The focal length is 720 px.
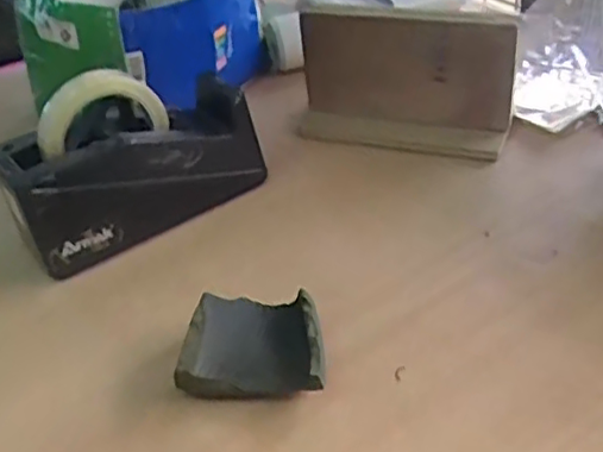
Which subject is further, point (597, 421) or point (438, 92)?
point (438, 92)

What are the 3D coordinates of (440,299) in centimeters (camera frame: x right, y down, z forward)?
(10.0, 5.3, 51.4)

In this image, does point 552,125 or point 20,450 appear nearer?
point 20,450

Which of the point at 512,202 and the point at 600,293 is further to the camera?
the point at 512,202

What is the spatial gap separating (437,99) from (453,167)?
0.234 feet

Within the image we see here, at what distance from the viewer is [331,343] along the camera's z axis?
1.554 ft

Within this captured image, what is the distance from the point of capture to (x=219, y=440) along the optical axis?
0.431 m

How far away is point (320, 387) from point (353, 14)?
379 millimetres

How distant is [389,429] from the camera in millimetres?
432

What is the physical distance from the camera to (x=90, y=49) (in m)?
0.662

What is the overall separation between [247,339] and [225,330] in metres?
0.017

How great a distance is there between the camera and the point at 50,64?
0.709m

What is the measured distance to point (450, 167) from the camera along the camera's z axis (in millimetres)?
665

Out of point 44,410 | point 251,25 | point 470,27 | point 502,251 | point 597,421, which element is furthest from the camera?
point 251,25

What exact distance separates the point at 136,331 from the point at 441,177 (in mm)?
304

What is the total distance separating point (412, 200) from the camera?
2.065ft

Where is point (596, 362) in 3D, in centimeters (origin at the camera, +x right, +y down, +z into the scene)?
(19.0, 8.7, 45.4)

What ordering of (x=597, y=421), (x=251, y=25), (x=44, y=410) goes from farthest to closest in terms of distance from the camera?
(x=251, y=25)
(x=44, y=410)
(x=597, y=421)

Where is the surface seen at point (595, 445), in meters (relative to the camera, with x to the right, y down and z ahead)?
(0.169, 0.126, 0.405)

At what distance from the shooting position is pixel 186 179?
1.956ft

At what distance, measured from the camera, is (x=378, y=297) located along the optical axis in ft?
1.692

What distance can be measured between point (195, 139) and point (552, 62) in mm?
403

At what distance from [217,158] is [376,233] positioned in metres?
0.147
